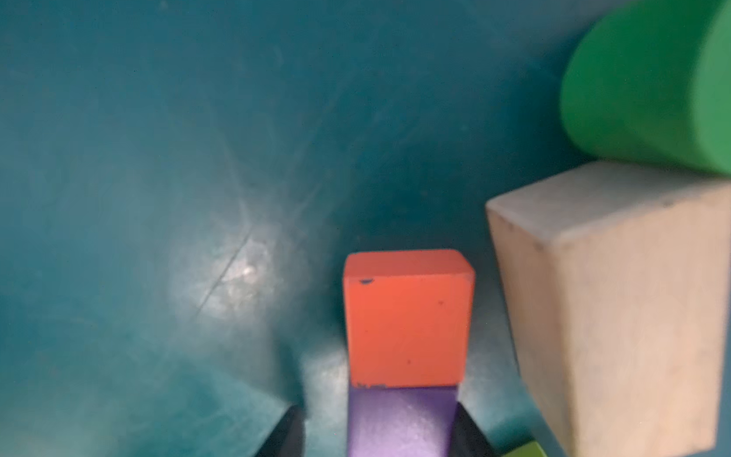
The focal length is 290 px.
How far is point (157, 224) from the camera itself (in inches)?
3.07

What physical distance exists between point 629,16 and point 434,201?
0.153 feet

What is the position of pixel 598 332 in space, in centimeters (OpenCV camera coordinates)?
(4.3, 1.8, 5.2)

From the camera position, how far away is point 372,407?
0.246 ft

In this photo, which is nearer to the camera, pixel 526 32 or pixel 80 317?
pixel 526 32

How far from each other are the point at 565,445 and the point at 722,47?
7.4 centimetres

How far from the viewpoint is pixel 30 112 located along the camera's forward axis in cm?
7.1

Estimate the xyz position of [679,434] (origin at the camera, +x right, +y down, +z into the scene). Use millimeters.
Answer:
(66, 40, 58)

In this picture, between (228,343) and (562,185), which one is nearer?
(562,185)

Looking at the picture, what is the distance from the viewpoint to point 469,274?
0.064 m

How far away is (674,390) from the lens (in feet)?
0.178

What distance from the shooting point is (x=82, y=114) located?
0.232 ft

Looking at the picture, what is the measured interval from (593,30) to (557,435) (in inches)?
3.37

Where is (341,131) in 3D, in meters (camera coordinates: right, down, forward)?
(-0.005, -0.021, 0.070)

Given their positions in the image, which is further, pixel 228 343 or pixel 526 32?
pixel 228 343

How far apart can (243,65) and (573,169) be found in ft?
0.260

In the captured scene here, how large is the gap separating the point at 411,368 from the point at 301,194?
49mm

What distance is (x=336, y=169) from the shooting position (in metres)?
0.073

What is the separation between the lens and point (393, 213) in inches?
2.98

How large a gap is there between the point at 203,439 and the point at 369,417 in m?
0.066

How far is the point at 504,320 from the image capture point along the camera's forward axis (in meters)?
0.084
